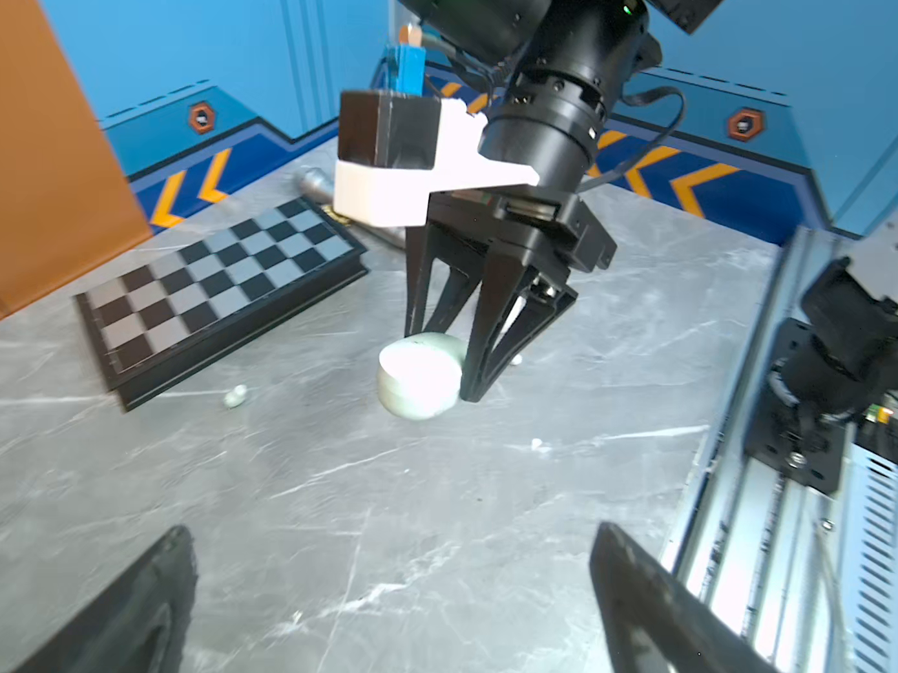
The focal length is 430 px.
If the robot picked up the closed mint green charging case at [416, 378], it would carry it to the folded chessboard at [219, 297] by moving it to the left in the frame.
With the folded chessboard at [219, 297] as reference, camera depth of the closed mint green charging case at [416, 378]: closer.
